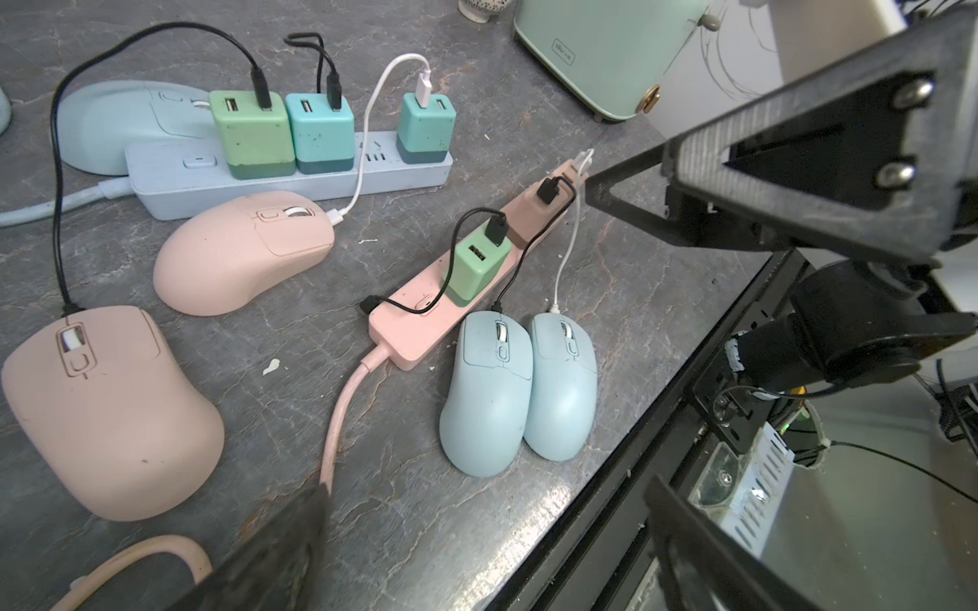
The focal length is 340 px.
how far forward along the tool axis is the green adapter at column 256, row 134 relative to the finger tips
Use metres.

0.179 m.

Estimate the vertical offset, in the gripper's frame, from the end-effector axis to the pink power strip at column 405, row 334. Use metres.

0.033 m down.

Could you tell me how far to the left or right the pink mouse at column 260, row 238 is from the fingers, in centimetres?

14.4 cm to the left.

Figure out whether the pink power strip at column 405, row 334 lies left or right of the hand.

Left.

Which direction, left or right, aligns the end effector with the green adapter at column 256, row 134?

Left.

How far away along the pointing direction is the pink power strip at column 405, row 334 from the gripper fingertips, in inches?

5.4 in.

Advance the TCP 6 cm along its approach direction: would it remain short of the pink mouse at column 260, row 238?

Yes.

